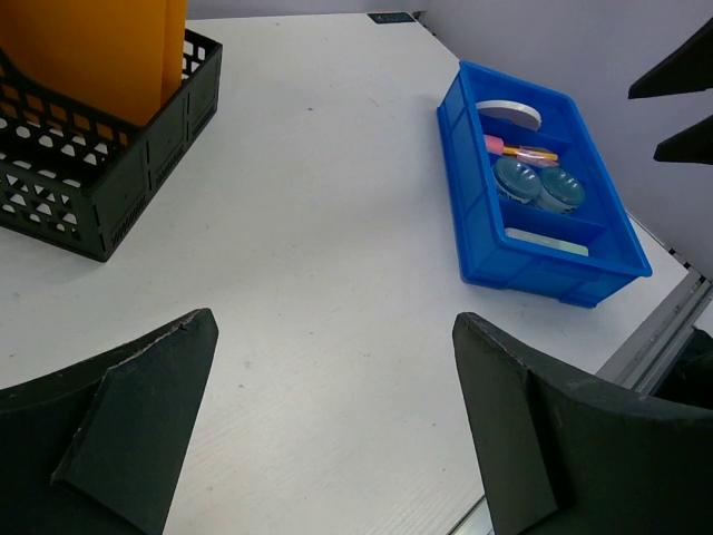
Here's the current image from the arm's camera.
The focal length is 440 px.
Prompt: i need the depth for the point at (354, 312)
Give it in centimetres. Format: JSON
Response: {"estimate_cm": 43.8}

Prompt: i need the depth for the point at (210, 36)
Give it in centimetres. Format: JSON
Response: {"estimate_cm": 61.9}

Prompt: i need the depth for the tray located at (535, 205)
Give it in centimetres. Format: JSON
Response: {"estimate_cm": 54.4}

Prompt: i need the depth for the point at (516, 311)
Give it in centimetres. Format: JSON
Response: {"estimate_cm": 50.7}

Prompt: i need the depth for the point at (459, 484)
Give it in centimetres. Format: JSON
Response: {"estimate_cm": 37.4}

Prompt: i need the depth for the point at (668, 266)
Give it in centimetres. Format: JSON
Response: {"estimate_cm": 65.9}

